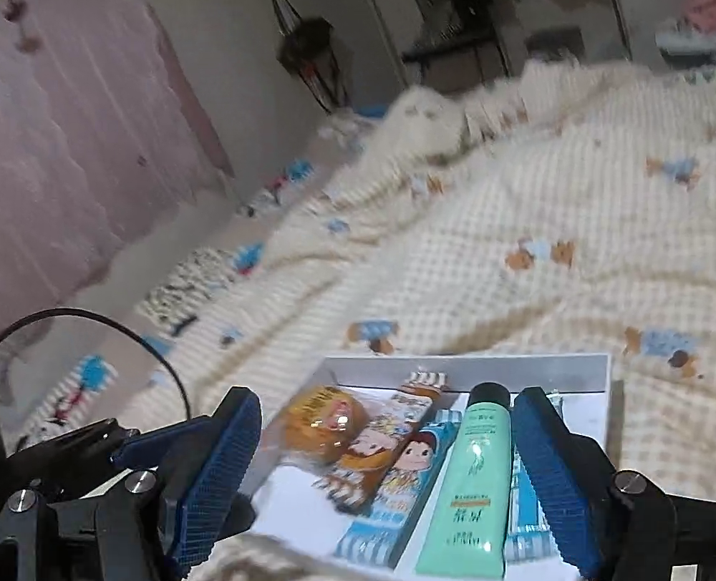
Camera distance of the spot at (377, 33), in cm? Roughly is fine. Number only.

243

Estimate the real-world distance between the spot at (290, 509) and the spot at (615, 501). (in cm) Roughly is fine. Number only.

30

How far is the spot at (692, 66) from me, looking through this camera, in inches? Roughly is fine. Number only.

35

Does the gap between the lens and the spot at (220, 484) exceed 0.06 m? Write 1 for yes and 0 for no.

1

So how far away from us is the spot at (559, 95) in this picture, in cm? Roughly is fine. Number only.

81

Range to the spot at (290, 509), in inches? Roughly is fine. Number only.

12

